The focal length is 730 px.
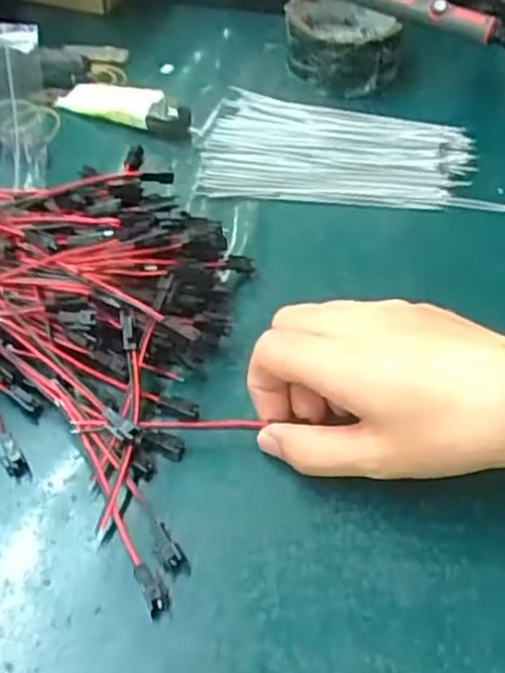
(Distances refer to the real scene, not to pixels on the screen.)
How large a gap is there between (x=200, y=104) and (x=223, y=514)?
31.8 cm

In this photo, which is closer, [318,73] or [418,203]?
[418,203]

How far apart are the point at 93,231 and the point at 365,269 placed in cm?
14.8

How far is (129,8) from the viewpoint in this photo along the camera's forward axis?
0.581 m

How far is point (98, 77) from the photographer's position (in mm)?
526

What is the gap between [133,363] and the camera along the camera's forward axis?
0.333 metres

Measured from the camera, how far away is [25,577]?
11.29 inches

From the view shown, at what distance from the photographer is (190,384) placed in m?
0.352

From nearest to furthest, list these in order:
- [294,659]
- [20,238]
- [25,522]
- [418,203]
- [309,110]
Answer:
1. [294,659]
2. [25,522]
3. [20,238]
4. [418,203]
5. [309,110]

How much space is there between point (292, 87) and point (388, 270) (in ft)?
0.612

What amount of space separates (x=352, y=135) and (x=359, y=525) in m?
0.262

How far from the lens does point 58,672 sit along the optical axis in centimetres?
26.5

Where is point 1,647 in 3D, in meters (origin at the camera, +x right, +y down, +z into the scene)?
(-0.092, 0.114, 0.270)

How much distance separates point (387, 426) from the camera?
0.910 feet

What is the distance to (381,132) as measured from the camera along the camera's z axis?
18.27 inches

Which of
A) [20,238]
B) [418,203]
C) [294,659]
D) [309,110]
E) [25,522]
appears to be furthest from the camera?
[309,110]

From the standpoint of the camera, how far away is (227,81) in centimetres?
52.0

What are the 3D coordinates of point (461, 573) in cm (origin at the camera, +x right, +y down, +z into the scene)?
(8.3, 9.3, 29.0)

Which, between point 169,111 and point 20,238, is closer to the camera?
point 20,238

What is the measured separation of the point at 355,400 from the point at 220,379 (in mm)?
93

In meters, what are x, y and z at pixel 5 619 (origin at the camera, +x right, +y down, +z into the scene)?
(-0.093, 0.106, 0.276)

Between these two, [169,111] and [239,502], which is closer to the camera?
[239,502]

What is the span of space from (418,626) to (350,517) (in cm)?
5.0
